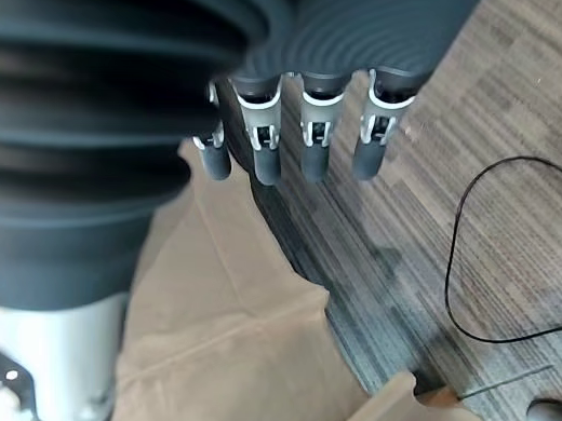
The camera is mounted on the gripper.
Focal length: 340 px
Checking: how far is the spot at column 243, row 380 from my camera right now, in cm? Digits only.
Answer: 43.3
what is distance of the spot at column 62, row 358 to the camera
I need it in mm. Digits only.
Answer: 73
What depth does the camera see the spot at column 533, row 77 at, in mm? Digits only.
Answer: 617
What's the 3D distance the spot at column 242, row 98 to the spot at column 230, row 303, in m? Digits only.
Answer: 0.397
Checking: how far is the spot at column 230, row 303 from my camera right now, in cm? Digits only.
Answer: 48.4
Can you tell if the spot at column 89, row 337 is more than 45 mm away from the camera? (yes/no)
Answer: yes
